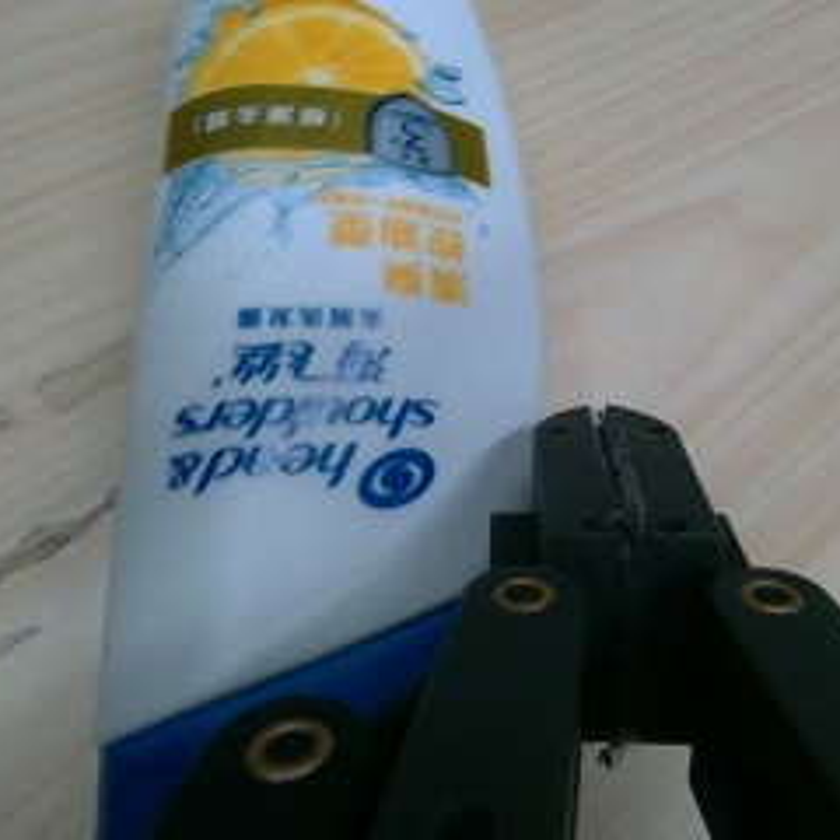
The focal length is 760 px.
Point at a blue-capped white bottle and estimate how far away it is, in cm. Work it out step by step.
Pixel: (337, 407)
Edges: (136, 382), (529, 425)
Size in pixels = √((529 − 136)² + (425 − 382)²) = 395 px
True size ≈ 5.9 cm
Depth = focal length × true size / size in pixels = 760 × 5.9 / 395 = 11.4 cm
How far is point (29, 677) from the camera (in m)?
0.112
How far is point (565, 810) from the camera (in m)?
0.048
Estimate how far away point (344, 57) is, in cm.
12.8
